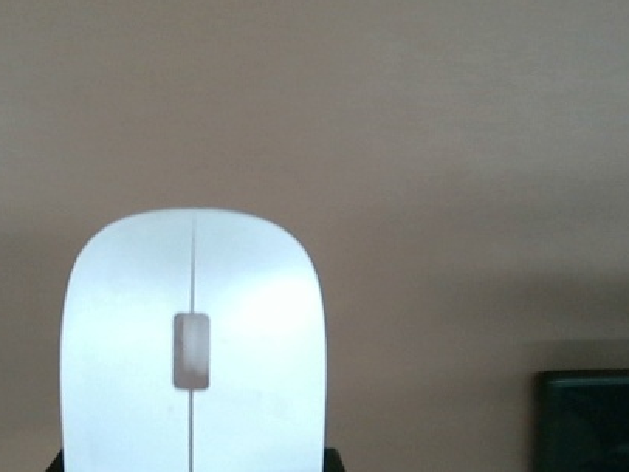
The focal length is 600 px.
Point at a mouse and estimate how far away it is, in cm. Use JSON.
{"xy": [194, 364], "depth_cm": 12.8}
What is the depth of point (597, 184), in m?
0.350
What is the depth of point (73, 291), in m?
0.128
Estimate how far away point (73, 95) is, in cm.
34.0
